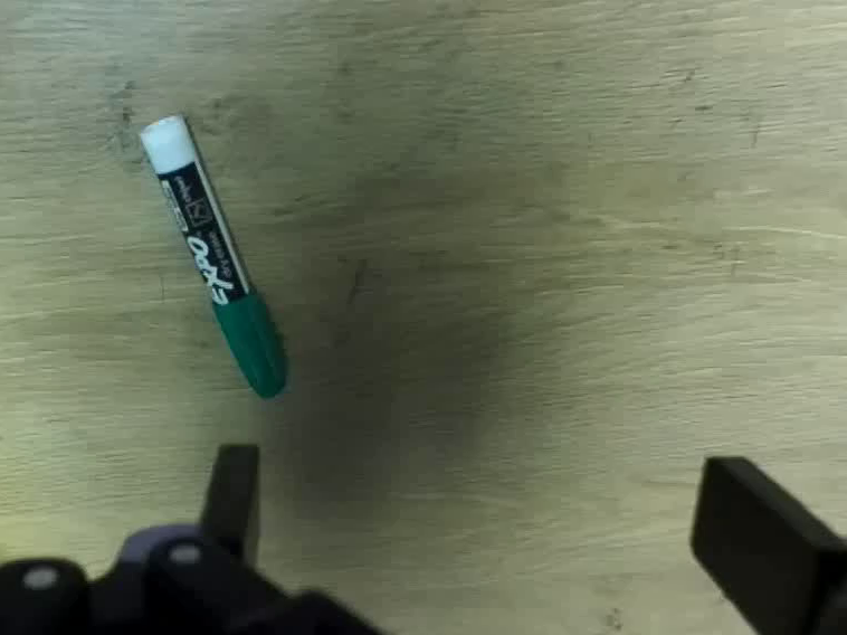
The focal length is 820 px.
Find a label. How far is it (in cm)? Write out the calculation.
Position in the image: (184, 188)
Edge pixels: (176, 170), (235, 299)
Span in the image = sqrt((235 - 176)**2 + (299 - 170)**2) = 142 px
True span ~ 5.9 cm
Distance = focal length * true span / span in the image = 820 * 5.9 / 142 = 34.1 cm
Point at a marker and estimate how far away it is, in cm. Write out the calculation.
Position in the image: (249, 331)
Edge pixels: (157, 121), (276, 393)
Span in the image = sqrt((276 - 157)**2 + (393 - 121)**2) = 297 px
True span ~ 12.9 cm
Distance = focal length * true span / span in the image = 820 * 12.9 / 297 = 35.6 cm
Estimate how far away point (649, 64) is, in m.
0.336
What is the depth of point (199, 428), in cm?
39.2
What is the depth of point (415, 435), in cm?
40.8
